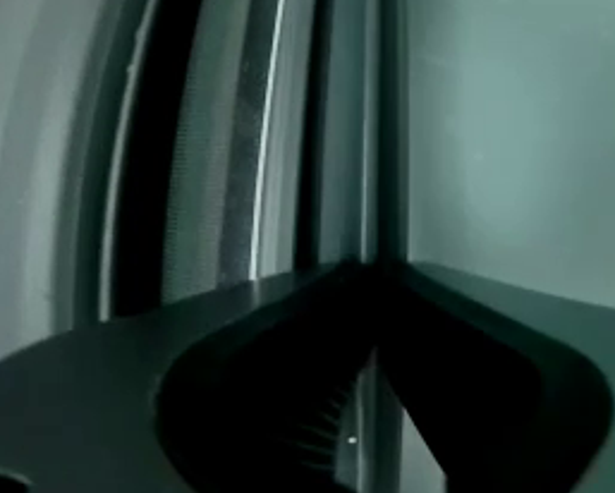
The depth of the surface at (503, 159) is 0.154 metres.
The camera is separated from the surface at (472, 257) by 0.158 metres.
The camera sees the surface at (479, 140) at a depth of 0.157 metres.
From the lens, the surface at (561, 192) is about 0.147 metres away.
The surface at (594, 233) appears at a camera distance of 0.139 metres.
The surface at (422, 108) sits 0.165 metres from the camera.
